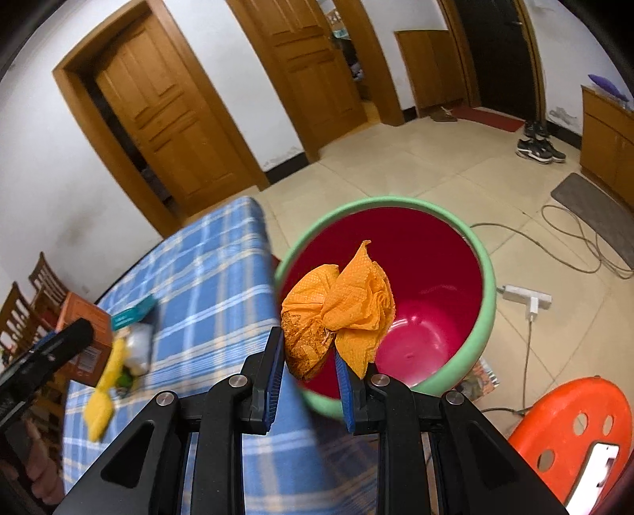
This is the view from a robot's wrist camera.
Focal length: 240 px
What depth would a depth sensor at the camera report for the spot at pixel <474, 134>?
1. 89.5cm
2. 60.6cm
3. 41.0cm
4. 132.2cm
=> 4
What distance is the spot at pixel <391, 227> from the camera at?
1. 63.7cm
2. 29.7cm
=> 2
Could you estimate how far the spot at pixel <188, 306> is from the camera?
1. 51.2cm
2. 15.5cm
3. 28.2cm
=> 3
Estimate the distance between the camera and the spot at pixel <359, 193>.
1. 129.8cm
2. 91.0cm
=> 1
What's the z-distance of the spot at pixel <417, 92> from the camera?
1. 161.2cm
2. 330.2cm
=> 1
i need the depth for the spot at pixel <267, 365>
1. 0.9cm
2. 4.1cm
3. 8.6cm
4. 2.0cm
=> 3
